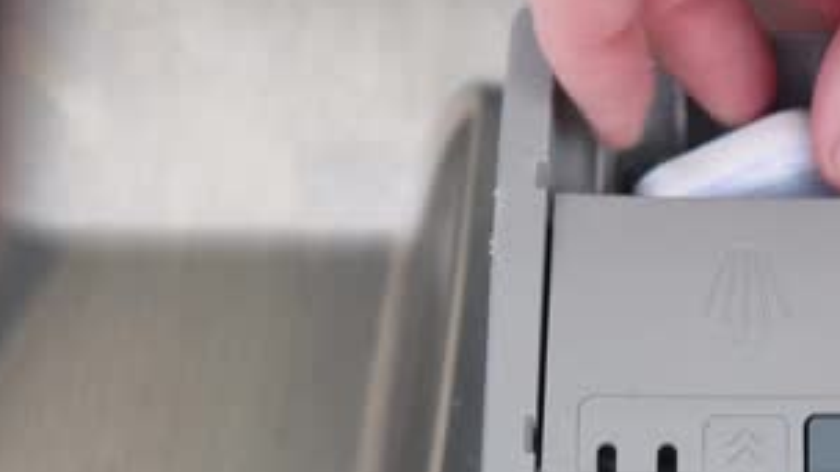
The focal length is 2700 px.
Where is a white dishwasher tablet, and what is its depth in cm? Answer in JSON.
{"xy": [744, 164], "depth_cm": 56.2}
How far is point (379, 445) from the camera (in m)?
0.581
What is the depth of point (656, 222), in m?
0.549
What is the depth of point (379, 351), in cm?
59.6
